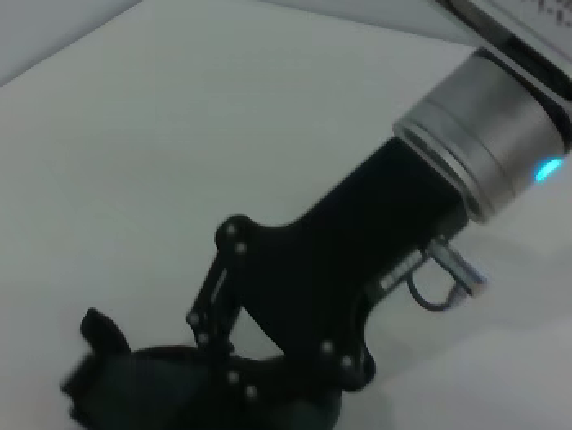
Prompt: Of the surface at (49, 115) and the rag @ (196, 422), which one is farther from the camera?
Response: It's the surface at (49, 115).

